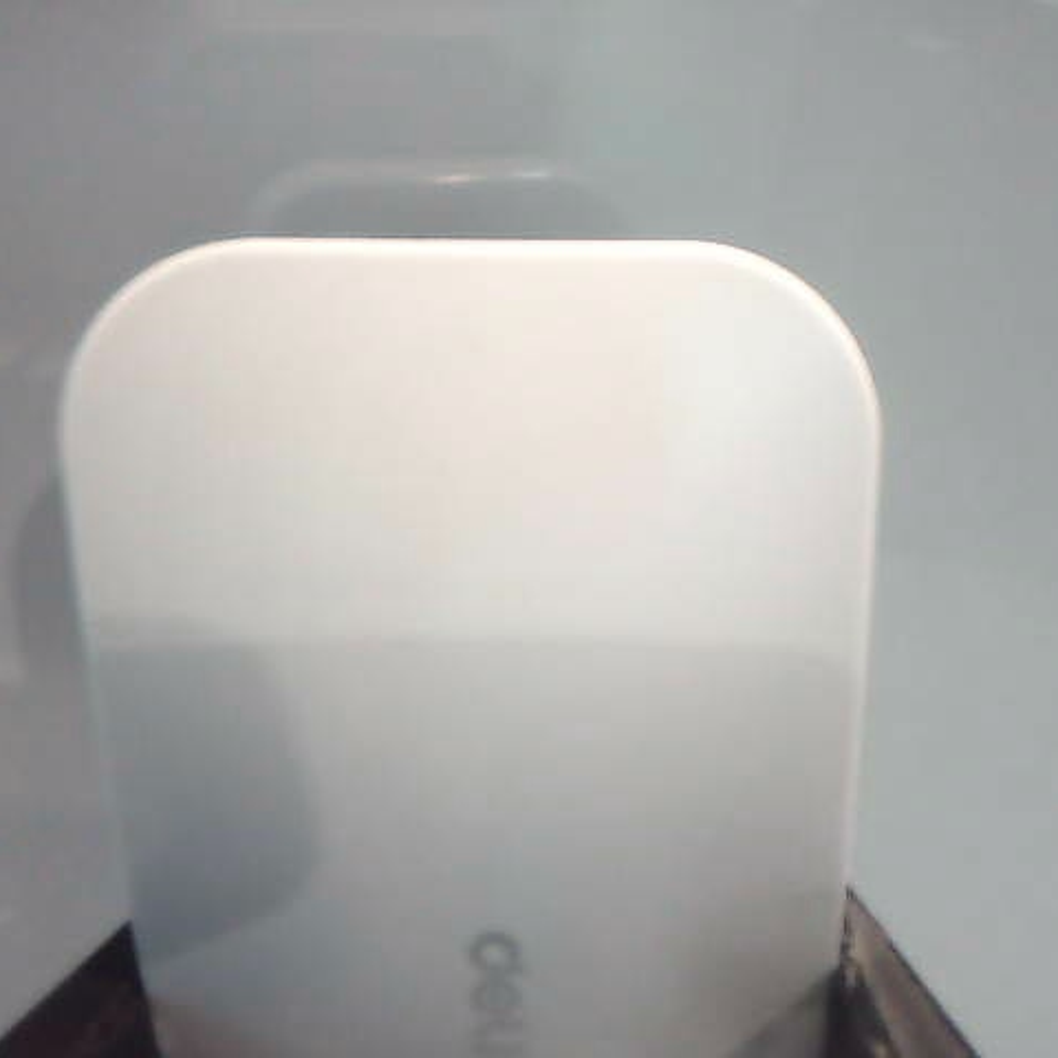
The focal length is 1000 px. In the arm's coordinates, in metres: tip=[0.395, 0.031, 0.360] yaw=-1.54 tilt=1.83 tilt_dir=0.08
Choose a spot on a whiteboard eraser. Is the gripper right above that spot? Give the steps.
Whiteboard eraser: at (474, 640)
Going straight down, the gripper lands at: (511, 915)
Gap right in the image ≈ -0.008 m
Gap up in the image ≈ -0.001 m
Image right, in the arm's axes = (cos(yaw), sin(yaw)) = (cos(-1.54), sin(-1.54)) = (0.031, -1.000)
Image up, in the arm's axes = (-sin(yaw), cos(yaw)) = (1.000, 0.031)
Move = gap right × image right + gap up × image up = -0.008 × (0.031, -1.000) + (-0.001) × (1.000, 0.031) = (-0.001, 0.008) m
Goal = tip + move = (0.395, 0.031) + (-0.001, 0.008) = (0.394, 0.039) m
Distance to move = √((-0.001)² + 0.008²) = 0.008 m
Lined up (within 0.02 m)? 0.008 < 0.02, so yes
